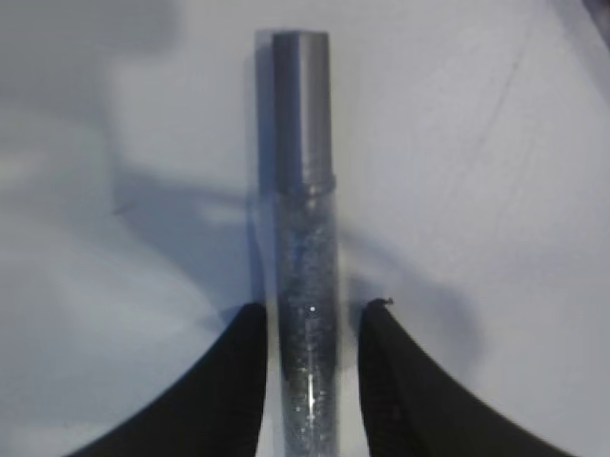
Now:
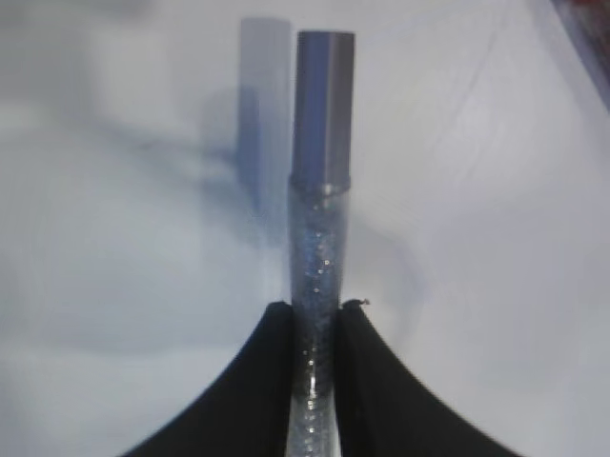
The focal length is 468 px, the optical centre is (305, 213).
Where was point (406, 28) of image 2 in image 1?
[417, 49]
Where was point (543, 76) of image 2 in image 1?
[580, 92]
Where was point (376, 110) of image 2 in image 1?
[389, 145]
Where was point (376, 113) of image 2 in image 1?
[390, 148]
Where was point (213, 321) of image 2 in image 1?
hidden
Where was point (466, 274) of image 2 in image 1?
[505, 319]
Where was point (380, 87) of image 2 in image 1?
[392, 118]
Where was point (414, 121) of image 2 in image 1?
[433, 153]
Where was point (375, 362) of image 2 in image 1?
on the gripper
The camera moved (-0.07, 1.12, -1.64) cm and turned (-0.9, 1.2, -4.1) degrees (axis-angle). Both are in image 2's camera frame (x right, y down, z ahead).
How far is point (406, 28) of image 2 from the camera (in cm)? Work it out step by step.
In image 1: (417, 49)
Lens distortion: small
Corrected for the turn = (417, 49) rotated by (0.9, -1.2, 4.1) degrees = (419, 50)
Shift in y = 50 - 28 = 22 px
Pixels from centre = 50 - 213 = -163 px
Depth = (focal length * move down - pixels from centre * move ahead) / shift = (468 * 1.12 - (-163) * (-1.64)) / 22 = (524.16 - 267.32) / 22 = 256.84 / 22 = 11.7 cm
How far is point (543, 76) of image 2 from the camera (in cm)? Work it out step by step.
In image 1: (580, 92)
Lens distortion: small
Corrected for the turn = (580, 92) rotated by (0.9, -1.2, 4.1) degrees = (576, 105)
Shift in x = 576 - 543 = 33 px
Pixels from centre = 576 - 305 = 271 px
Depth = (focal length * move right - pixels from centre * move ahead) / shift = (468 * (-0.07) - 271 * (-1.64)) / 33 = (-32.76 - (-444.44)) / 33 = 411.68 / 33 = 12.5 cm
